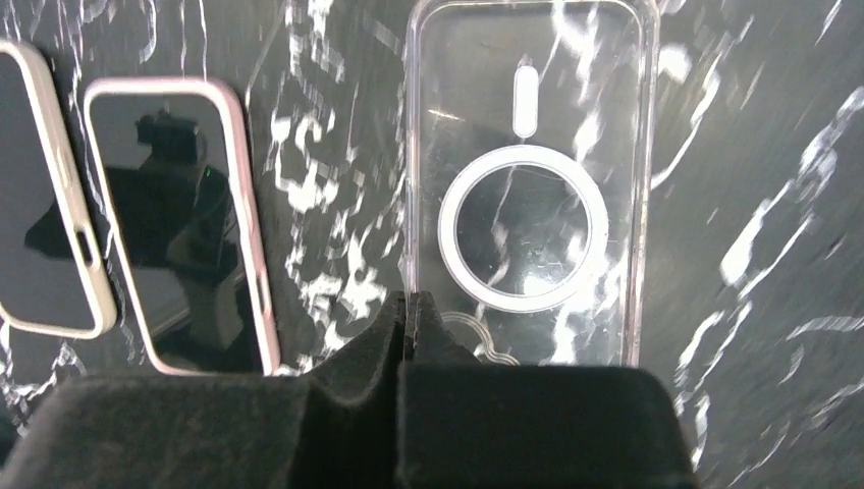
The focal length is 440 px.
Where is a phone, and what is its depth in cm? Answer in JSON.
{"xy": [166, 129], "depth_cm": 19.1}
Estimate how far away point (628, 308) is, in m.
0.186
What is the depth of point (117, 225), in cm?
21.4
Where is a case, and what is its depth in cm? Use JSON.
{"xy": [532, 71], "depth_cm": 16.4}
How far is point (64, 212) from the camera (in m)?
0.217
